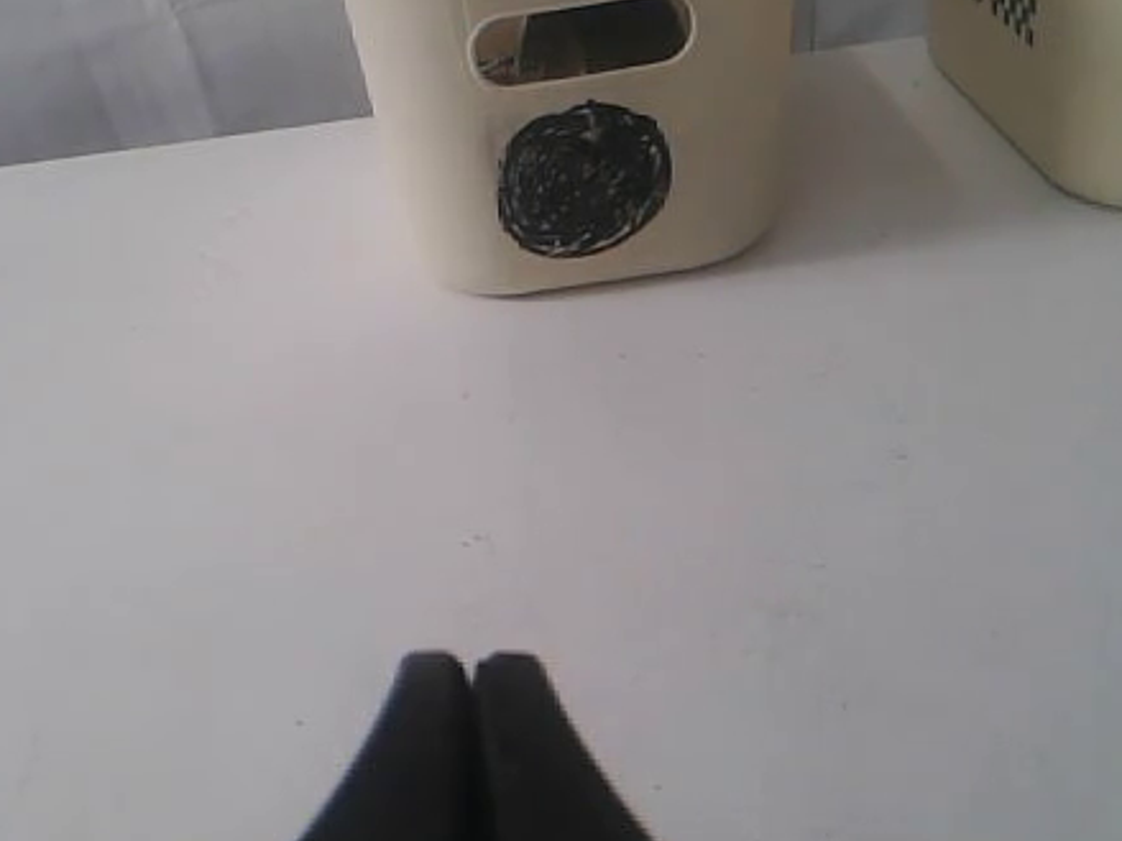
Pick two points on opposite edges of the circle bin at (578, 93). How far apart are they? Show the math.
Physical span: about 15.8 cm
Opposite edges: (366, 72), (788, 72)
Span in pixels = 788 - 366 = 422 px
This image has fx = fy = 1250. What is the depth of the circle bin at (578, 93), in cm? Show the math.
Distance = focal length * physical span / span in pixels = 1250 * 15.8 / 422 = 46.8 cm
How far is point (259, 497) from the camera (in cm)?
43.2
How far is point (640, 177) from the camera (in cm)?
47.4
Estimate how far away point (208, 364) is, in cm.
51.2
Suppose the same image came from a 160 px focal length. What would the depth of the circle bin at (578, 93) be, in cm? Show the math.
Distance = focal length * physical span / span in pixels = 160 * 15.8 / 422 = 6.0 cm
